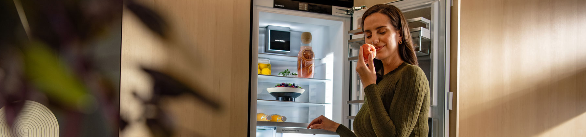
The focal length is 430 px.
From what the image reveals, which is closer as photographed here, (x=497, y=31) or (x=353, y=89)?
(x=497, y=31)

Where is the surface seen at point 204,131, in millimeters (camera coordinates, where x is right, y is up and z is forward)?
(-475, -341, 2271)

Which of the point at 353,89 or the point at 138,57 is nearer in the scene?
the point at 138,57

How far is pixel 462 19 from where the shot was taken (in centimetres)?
209

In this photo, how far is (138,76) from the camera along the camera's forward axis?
7.14 ft

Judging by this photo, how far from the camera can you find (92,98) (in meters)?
2.20

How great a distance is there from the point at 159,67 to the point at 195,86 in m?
0.21

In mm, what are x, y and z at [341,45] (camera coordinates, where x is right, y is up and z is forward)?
(308, 146, 2723)

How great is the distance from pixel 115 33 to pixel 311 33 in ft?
4.46

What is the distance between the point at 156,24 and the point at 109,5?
27 cm

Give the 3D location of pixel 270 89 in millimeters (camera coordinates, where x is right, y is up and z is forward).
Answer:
(-146, -133, 2738)

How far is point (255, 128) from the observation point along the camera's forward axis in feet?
7.86

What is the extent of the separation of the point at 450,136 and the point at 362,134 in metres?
0.79

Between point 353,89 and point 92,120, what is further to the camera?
point 353,89

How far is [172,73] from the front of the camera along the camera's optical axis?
2.24 meters

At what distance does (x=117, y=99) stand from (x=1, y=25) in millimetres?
698

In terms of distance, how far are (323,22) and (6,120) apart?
6.10 feet

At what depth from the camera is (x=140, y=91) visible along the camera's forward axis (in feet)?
7.14

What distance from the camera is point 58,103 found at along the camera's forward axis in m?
2.16

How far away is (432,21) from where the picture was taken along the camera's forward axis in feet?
6.86

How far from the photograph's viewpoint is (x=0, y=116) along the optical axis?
6.93ft
